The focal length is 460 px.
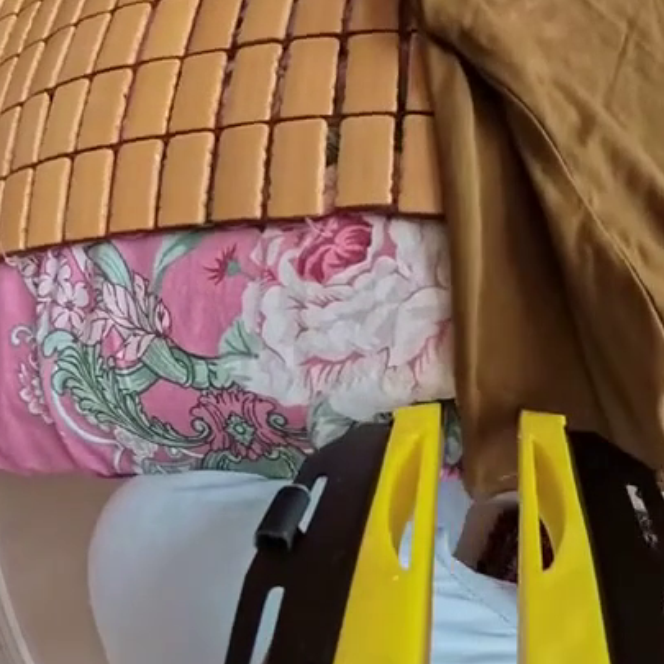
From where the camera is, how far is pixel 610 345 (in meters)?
0.13

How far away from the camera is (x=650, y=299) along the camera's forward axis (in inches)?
4.82

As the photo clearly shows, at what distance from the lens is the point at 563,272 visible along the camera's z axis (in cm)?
13.7

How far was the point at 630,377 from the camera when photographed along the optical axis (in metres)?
0.13

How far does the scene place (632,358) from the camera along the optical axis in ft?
0.41
